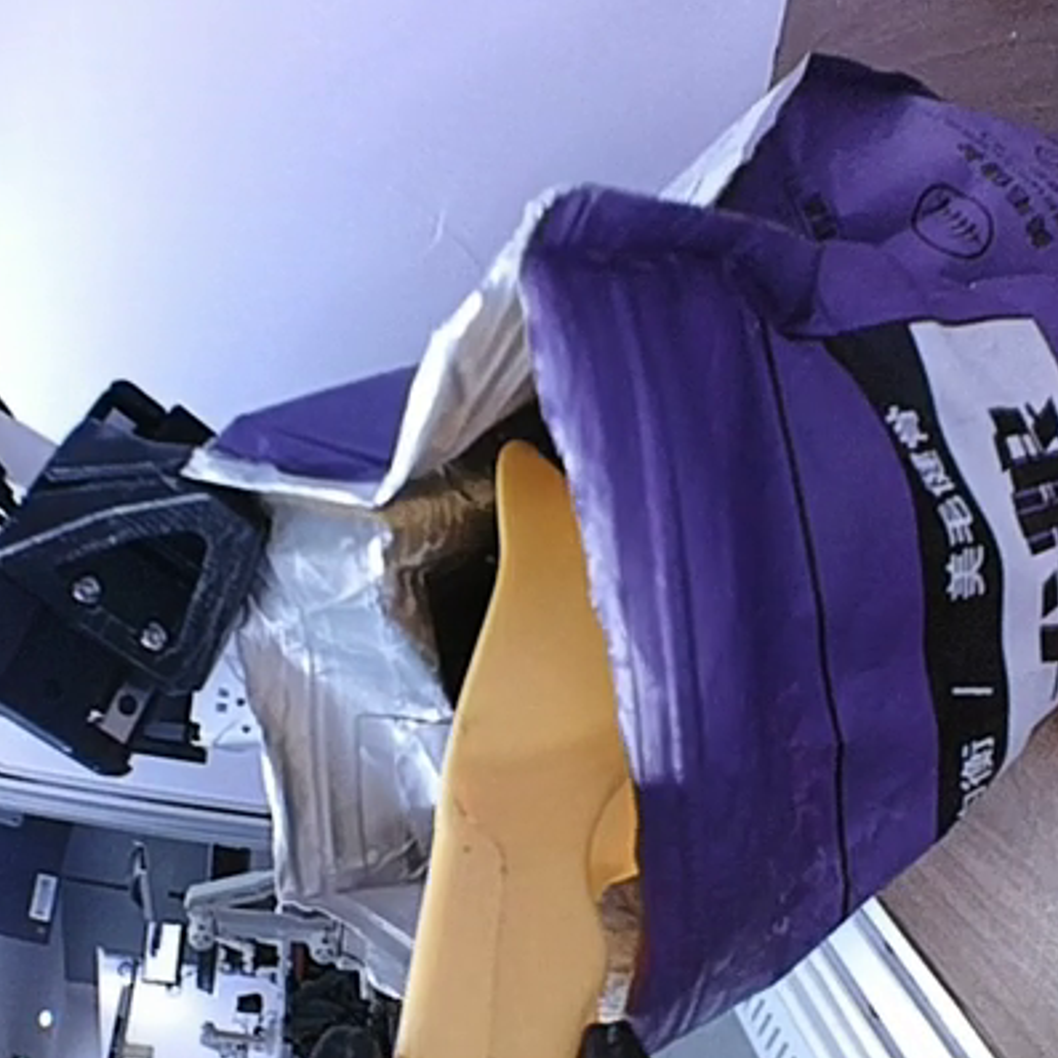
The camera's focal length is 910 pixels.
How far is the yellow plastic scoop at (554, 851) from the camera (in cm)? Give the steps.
Actual size: about 2.6 cm
Opposite edges: (435, 833), (633, 863)
Size in the image = sqrt((633 - 435)^2 + (863 - 833)^2) = 200 px
Depth = focal length * actual size / size in the image = 910 * 2.6 / 200 = 11.8 cm
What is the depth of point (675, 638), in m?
0.114
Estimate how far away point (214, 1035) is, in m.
3.392
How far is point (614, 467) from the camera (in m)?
0.111
